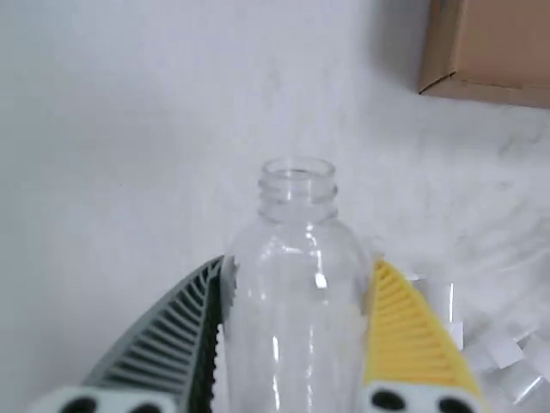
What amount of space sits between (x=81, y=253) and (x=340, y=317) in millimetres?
217

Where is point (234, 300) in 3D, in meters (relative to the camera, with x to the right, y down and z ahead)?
(-0.012, 0.026, 0.108)

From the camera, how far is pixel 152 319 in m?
0.098

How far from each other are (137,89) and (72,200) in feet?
0.279

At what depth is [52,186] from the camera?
0.845ft

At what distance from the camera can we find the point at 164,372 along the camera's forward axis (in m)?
0.083

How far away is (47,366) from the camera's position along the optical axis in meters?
0.276

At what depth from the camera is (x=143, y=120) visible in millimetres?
245

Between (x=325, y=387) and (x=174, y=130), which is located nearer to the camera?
(x=325, y=387)

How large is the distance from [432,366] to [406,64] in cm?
19.3

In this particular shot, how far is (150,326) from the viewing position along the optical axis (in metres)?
0.095

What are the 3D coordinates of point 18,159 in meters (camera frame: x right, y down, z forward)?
(-0.171, -0.031, 0.258)

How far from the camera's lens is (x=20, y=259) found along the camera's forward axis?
10.51 inches

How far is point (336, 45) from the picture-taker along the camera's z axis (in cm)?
23.0

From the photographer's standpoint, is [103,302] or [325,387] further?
[103,302]

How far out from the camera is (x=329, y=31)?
0.230 meters

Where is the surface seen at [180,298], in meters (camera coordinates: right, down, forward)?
(-0.027, 0.026, 0.107)

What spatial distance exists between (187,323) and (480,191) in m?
0.207

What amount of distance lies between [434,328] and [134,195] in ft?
0.683

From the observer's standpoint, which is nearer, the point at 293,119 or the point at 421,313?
the point at 421,313
